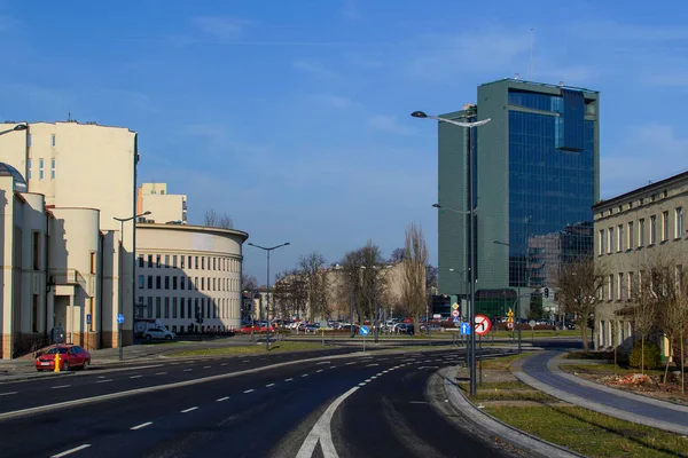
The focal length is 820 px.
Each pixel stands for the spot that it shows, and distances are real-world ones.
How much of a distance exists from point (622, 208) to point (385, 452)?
145 ft

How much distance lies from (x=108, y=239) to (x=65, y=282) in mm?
7717

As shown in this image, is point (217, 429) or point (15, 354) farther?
point (15, 354)

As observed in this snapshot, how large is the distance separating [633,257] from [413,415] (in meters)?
34.6

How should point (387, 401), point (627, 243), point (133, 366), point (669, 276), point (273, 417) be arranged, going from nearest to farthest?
point (273, 417), point (387, 401), point (669, 276), point (133, 366), point (627, 243)

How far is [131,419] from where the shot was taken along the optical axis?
19234 mm

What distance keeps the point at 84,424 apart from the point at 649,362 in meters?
28.8

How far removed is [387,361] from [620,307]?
1608 cm

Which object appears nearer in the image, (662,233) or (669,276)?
(669,276)

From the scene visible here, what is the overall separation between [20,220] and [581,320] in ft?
125

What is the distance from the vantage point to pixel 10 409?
68.4 feet

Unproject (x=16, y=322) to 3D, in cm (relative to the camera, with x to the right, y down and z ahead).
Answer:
(-2029, 579, 5069)

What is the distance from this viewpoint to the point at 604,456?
14.0 metres

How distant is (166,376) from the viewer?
120ft

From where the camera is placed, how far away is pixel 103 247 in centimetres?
6550

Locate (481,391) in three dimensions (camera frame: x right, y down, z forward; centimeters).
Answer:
(476, 563, 2839)

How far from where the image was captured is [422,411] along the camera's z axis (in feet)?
74.3

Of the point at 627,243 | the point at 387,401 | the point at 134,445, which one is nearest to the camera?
the point at 134,445

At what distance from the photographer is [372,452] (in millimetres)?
14539

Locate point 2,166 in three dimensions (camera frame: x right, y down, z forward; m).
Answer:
(-24.61, -4.51, 59.00)

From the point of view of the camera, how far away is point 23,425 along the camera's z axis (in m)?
17.5

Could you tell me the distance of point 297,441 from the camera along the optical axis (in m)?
15.9

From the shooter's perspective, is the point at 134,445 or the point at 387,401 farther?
the point at 387,401
